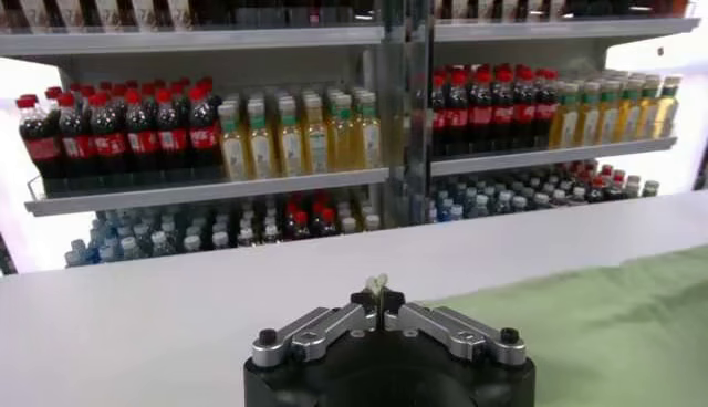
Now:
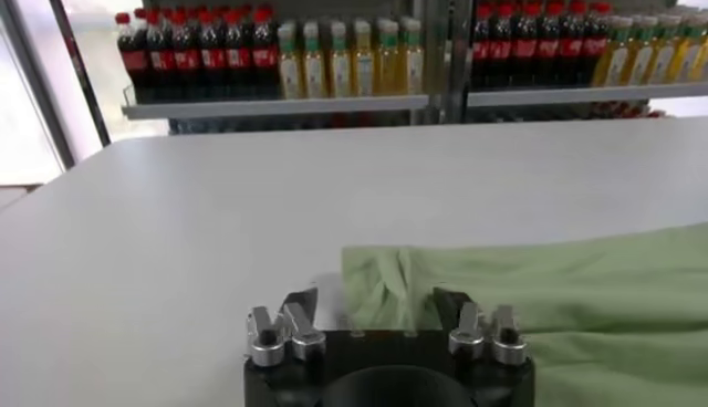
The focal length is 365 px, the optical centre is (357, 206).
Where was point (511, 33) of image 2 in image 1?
[467, 102]
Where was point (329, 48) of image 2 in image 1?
[277, 124]
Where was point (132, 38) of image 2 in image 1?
[39, 123]
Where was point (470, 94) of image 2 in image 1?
[433, 163]
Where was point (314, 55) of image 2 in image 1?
[261, 133]
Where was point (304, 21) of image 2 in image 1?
[249, 97]
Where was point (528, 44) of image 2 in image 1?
[484, 111]
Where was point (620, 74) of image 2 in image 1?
[573, 136]
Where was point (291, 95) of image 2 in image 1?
[237, 176]
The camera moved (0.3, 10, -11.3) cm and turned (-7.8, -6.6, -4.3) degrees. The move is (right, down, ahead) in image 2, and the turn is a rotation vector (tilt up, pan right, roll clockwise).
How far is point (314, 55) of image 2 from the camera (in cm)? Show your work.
Match in image 1: (261, 133)
Lens distortion: small
Corrected for the turn = (261, 133) rotated by (7.8, 6.6, 4.3) degrees = (310, 76)
Disparity in y = 76 - 55 = 21 px
Pixels from centre = 76 - 206 = -130 px
Depth = (focal length * move down - pixels from centre * move ahead) / disparity = (365 * 10 - (-130) * (-11.3)) / 21 = (3650 - 1469) / 21 = 2181 / 21 = 103.9 cm
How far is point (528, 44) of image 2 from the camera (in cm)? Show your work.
Match in image 1: (484, 111)
Lens distortion: small
Corrected for the turn = (484, 111) rotated by (7.8, 6.6, 4.3) degrees = (550, 62)
Disparity in x = 550 - 528 = 22 px
Pixels from centre = 550 - 357 = 193 px
Depth = (focal length * move right - pixels from centre * move ahead) / disparity = (365 * 0.3 - 193 * (-11.3)) / 22 = (109.5 - (-2180.9)) / 22 = 2290.4 / 22 = 104.1 cm
